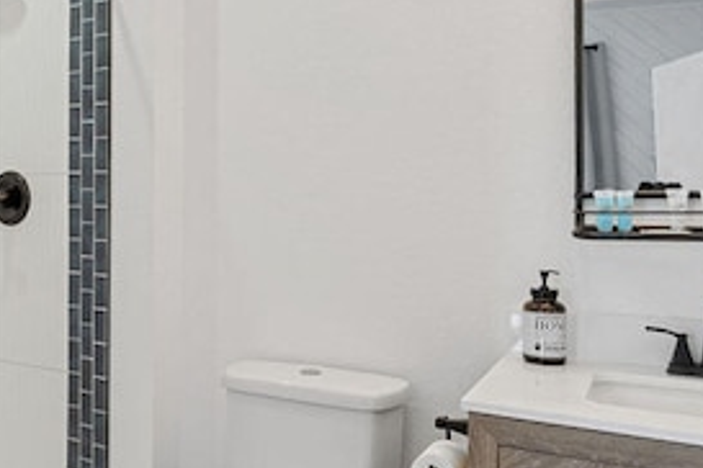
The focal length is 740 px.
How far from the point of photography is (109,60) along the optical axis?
6.64 feet

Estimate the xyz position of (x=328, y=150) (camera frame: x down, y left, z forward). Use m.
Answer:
(-0.22, 0.08, 1.99)

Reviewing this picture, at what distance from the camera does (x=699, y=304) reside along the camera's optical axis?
1.73 metres

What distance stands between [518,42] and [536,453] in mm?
962

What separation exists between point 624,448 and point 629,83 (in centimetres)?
82

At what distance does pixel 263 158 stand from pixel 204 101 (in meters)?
0.25

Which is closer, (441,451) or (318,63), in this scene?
(441,451)

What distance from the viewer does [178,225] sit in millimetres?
2065

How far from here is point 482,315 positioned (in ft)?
6.12

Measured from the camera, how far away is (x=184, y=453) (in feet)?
6.87

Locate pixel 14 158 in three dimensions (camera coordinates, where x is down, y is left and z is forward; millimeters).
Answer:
(-241, 1058, 2148)

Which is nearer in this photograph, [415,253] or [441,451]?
[441,451]

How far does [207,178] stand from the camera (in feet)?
6.92

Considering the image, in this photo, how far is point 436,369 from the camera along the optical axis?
1.90 metres

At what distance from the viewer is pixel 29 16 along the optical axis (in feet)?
6.96

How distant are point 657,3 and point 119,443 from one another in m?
1.70

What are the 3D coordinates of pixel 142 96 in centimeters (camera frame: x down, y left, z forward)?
(-38, 58, 198)

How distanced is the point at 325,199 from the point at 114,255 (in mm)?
617

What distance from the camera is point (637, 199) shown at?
1.74m

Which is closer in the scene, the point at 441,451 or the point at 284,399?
the point at 441,451

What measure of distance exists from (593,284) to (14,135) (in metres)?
1.66
